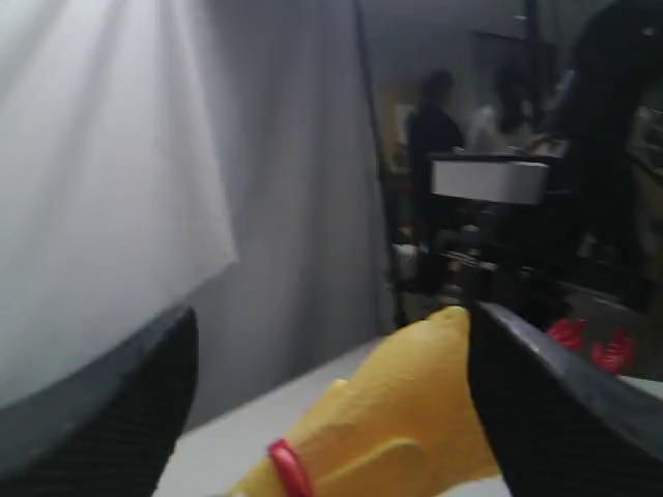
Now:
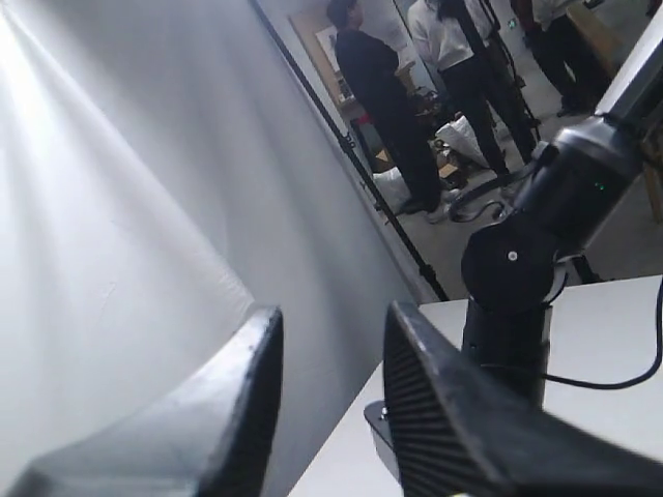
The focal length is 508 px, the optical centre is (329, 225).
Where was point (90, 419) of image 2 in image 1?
[54, 291]
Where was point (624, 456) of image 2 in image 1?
on the gripper
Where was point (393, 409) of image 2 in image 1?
on the gripper
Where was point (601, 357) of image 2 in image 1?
hidden
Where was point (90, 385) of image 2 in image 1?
[69, 261]
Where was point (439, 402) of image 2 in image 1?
on the gripper
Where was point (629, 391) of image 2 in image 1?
hidden
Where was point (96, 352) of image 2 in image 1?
[89, 236]
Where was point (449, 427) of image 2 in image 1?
on the gripper
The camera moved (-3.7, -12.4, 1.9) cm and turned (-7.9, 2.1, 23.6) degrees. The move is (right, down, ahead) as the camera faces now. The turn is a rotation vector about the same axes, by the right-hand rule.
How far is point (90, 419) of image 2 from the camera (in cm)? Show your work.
Match in image 1: (54, 291)
Lens distortion: small
Corrected for the turn = (54, 291) rotated by (7.9, -2.1, -23.6) degrees = (72, 331)
Parallax in y = 331 - 419 = -88 px
Pixels from centre = 331 - 225 = 106 px
Depth = (focal length × move down - pixels from centre × move ahead) / parallax = (508 × (-12.4) - 106 × 1.9) / (-88) = (-6299.2 - 201.4) / (-88) = -6500.6 / (-88) = 73.9 cm
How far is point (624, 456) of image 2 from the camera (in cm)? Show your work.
Match in image 1: it moves with the camera, so can't triangulate
Estimated depth ≈ 5.8 cm
